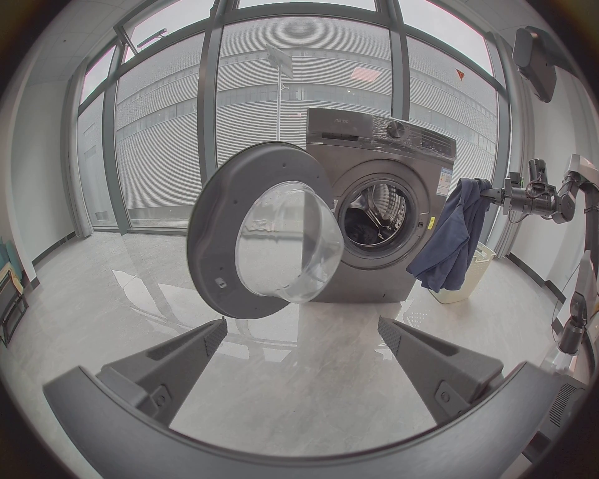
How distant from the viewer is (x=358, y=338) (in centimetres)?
61.2

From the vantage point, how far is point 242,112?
1038 mm

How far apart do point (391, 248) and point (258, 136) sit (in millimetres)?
1233

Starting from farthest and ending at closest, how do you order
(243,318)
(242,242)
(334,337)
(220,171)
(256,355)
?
(334,337)
(256,355)
(243,318)
(242,242)
(220,171)

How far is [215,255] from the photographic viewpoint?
259mm

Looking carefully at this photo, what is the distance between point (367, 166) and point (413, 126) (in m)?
0.230

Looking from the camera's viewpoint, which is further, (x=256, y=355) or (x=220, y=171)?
(x=256, y=355)

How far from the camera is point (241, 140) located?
115.4 cm

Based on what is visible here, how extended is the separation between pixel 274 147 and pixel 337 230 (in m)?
0.260

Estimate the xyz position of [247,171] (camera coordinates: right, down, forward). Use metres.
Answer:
(-0.088, -0.114, 0.255)

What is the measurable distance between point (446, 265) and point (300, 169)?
0.433 m

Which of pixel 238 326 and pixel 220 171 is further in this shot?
pixel 238 326

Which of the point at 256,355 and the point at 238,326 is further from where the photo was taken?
the point at 238,326

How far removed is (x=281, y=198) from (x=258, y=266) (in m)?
0.149

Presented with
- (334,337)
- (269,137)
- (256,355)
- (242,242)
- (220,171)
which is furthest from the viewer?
(269,137)

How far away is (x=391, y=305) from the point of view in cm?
77.4

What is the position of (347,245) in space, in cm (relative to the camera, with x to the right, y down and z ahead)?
(19.6, 2.7, 64.0)

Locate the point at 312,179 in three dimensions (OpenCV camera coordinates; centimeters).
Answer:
(3.4, -15.0, 39.7)

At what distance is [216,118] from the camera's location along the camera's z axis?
105.1cm

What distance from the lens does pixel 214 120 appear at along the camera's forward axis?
1.028 metres

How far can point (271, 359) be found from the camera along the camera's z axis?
0.527 meters

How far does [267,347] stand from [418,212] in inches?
32.06

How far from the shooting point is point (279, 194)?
0.322 m
